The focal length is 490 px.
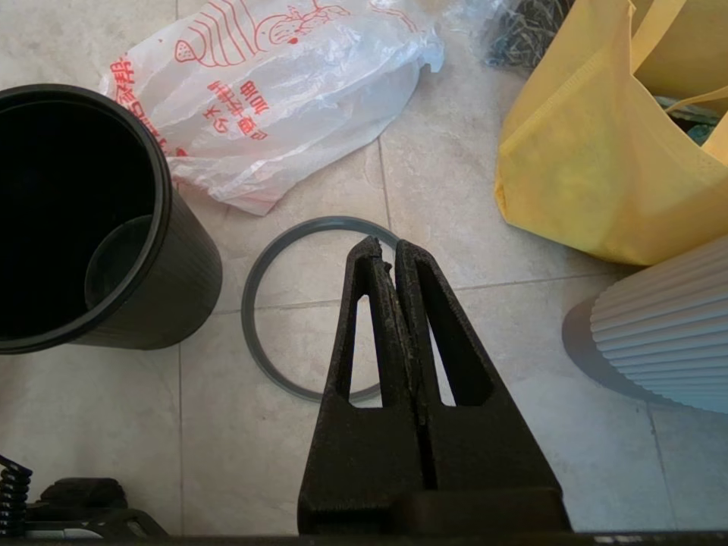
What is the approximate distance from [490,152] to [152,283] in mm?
508

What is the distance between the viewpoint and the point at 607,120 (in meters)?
0.496

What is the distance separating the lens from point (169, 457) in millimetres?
623

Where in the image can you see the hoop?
(249,302)

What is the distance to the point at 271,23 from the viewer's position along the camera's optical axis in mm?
694

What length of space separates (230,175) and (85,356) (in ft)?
1.042

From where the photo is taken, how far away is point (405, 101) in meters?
0.735

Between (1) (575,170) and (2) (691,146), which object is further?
(1) (575,170)

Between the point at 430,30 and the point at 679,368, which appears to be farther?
the point at 430,30

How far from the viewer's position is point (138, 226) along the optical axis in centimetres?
68.7

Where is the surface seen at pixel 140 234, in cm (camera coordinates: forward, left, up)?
(68.5, 31.8, 5.4)

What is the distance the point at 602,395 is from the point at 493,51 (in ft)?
1.688

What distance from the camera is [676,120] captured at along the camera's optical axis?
0.486 m

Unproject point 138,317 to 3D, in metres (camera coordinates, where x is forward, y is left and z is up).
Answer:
(0.462, 0.217, -0.043)

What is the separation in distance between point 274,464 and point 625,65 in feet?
1.873

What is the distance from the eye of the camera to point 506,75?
752mm

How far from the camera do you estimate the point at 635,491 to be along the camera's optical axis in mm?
613
